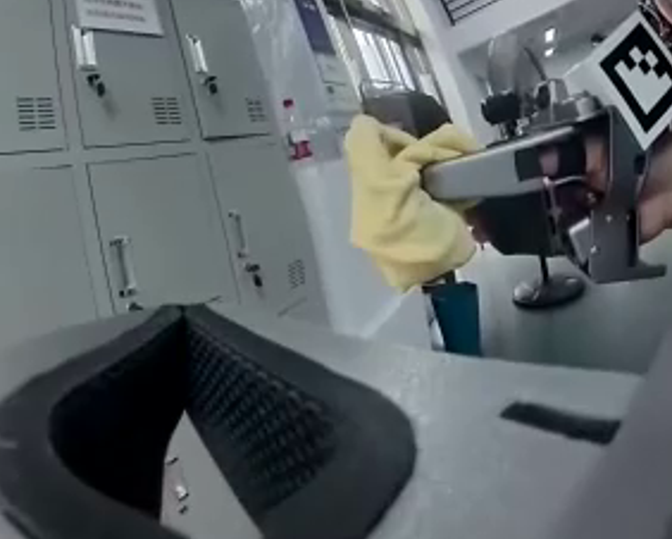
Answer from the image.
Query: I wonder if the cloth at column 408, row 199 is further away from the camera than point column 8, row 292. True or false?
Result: false
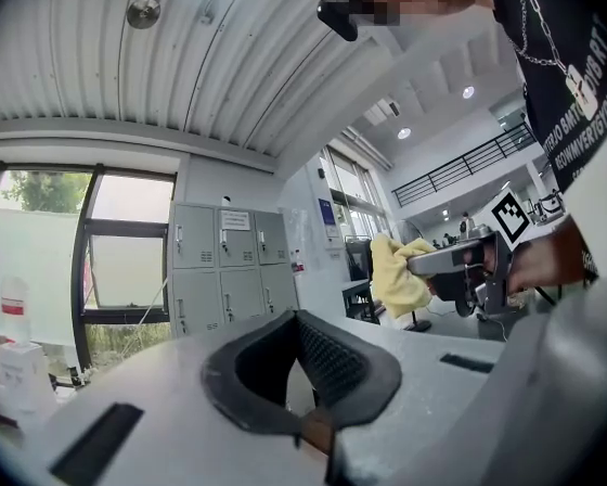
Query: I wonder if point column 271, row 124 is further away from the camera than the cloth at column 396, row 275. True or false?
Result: true
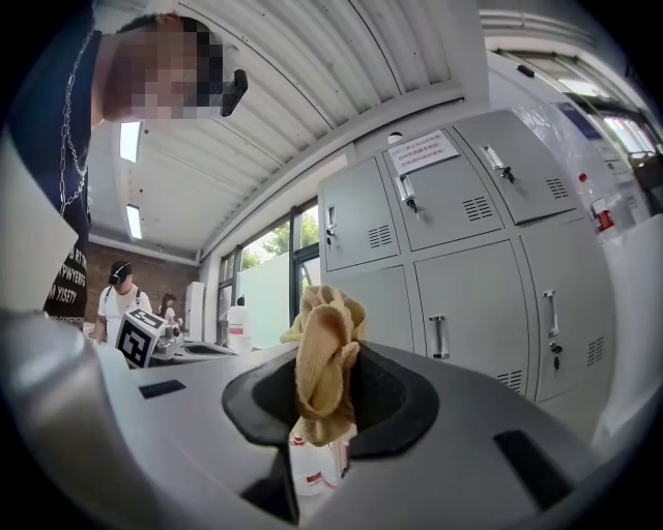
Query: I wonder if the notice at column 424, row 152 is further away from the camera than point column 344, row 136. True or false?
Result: false
